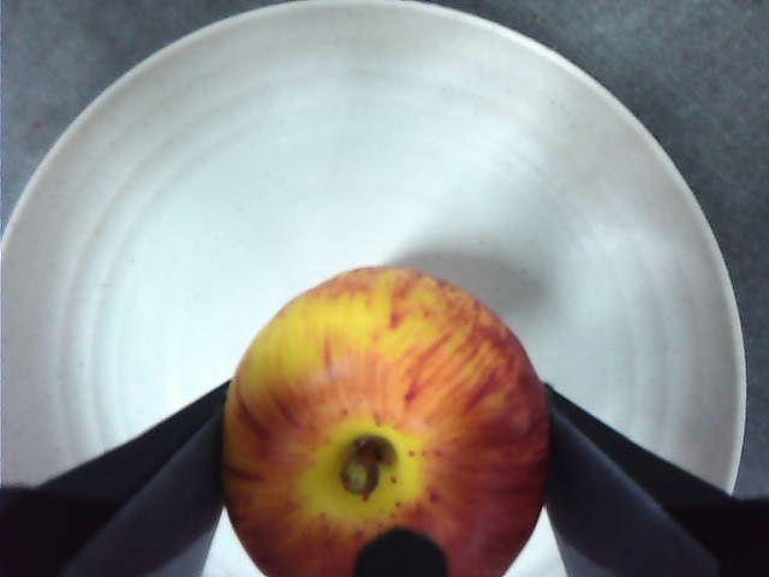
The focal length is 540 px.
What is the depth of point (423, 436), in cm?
9.2
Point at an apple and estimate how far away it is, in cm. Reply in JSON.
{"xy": [386, 409], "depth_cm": 9.2}
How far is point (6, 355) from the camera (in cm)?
15.6
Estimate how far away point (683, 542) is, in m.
0.076
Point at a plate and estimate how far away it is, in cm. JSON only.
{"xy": [300, 143], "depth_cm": 16.2}
